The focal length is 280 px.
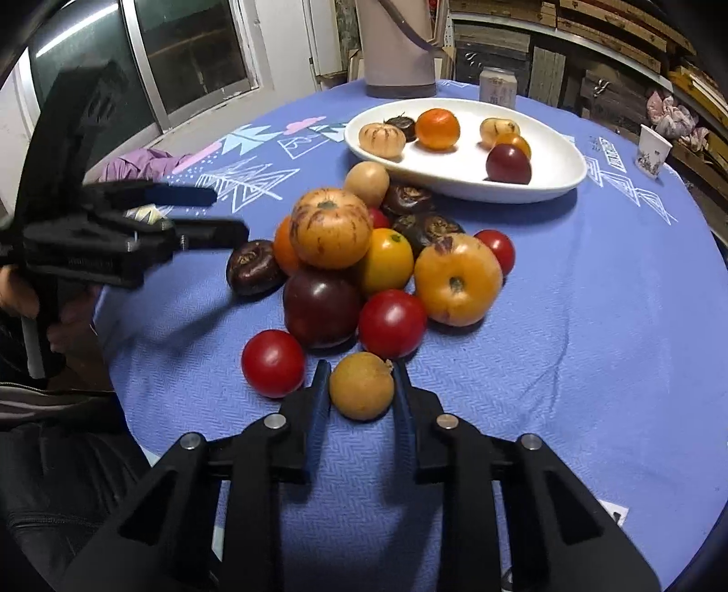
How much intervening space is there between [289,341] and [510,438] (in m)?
0.110

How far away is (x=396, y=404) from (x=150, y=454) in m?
0.137

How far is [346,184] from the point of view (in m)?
0.184

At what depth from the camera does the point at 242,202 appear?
0.812ft

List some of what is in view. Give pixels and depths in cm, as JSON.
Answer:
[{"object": "blue tabletop", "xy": [592, 342], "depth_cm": 12.0}, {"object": "small tan-yellow fruit", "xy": [362, 386], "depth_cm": 10.5}, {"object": "striped orange-tan fruit", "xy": [331, 228], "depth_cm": 10.9}, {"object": "dark brown fruit", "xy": [255, 267], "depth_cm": 16.2}, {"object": "red tomato", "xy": [273, 363], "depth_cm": 11.3}, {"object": "dark purple fruit", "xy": [322, 306], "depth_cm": 12.0}]

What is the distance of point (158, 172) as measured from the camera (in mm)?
658

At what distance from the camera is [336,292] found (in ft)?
0.404

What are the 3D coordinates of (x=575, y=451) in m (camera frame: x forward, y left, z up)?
(0.088, -0.102, -0.072)

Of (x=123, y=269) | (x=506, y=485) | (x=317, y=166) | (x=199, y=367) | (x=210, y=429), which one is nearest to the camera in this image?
(x=506, y=485)

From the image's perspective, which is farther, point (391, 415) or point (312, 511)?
point (391, 415)

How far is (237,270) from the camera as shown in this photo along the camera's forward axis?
16.2cm

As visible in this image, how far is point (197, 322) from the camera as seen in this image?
16.2 centimetres

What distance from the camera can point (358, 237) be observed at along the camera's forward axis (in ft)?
0.372

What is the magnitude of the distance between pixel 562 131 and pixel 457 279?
18.78 inches

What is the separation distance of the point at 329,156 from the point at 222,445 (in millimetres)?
299

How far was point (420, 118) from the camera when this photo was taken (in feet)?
0.779

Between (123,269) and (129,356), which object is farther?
(129,356)

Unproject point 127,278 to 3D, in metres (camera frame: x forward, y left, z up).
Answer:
(0.086, 0.096, 0.009)
